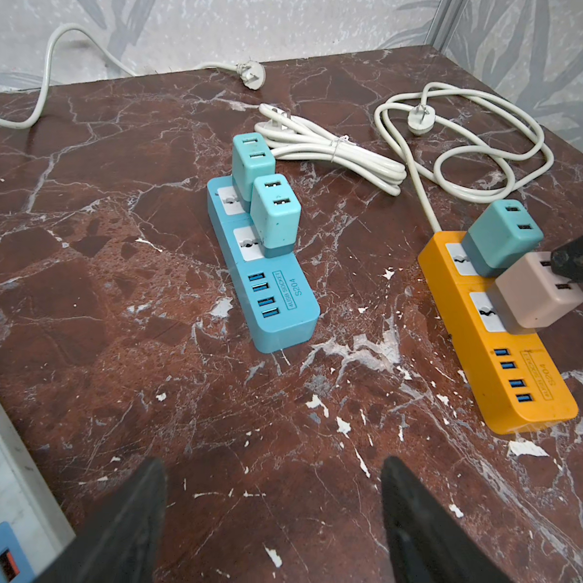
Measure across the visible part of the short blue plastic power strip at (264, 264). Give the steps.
Actual size ≈ 12.2 cm
Edges: (241, 201), (294, 345)
Size in pixels = √((294 - 241)² + (345 - 201)²) = 153 px
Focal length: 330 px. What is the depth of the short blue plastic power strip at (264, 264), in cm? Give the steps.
Distance from the camera = focal length · actual size / size in pixels = 330 · 12.2 / 153 = 26.3 cm
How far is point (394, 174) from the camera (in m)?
0.348
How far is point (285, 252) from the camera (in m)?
0.263
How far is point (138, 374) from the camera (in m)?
0.233
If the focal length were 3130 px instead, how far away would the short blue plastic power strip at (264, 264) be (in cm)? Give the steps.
Distance from the camera = focal length · actual size / size in pixels = 3130 · 12.2 / 153 = 249.6 cm
